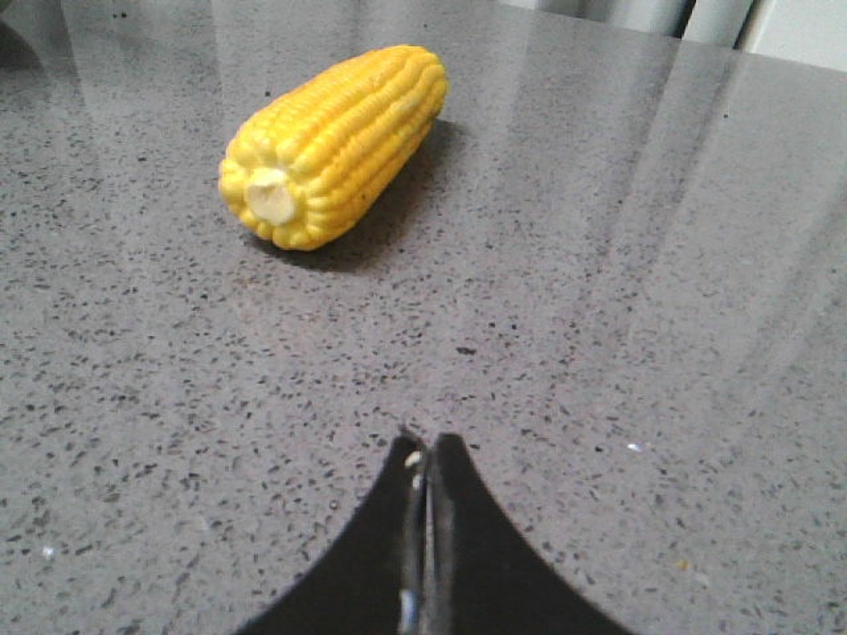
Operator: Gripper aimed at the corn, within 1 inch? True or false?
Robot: False
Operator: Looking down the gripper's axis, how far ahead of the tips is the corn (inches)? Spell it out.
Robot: Four inches
